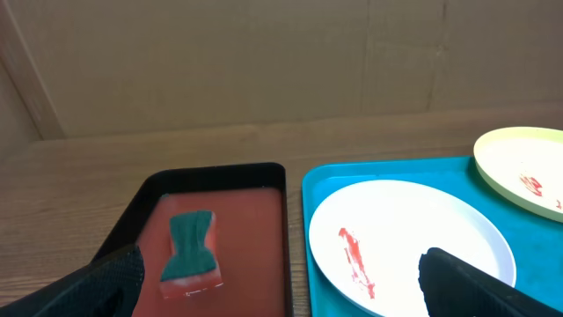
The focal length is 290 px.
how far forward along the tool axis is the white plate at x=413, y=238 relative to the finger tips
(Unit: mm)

168 millimetres

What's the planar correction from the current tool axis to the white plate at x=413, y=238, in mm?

142 millimetres right and 139 millimetres down

